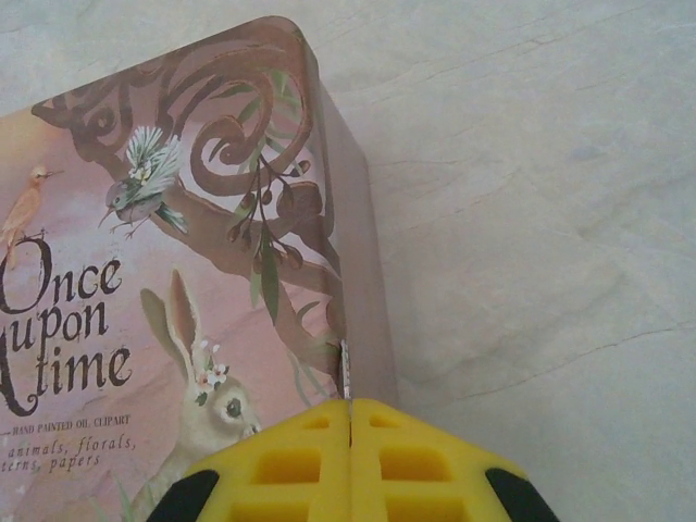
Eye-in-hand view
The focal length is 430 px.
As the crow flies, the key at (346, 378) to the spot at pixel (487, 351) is 9.2 cm.
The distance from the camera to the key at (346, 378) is 10.2 cm.
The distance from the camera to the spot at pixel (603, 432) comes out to 15.4 cm.
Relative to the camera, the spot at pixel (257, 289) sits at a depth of 11.3 cm.
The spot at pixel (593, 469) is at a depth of 15.3 cm.
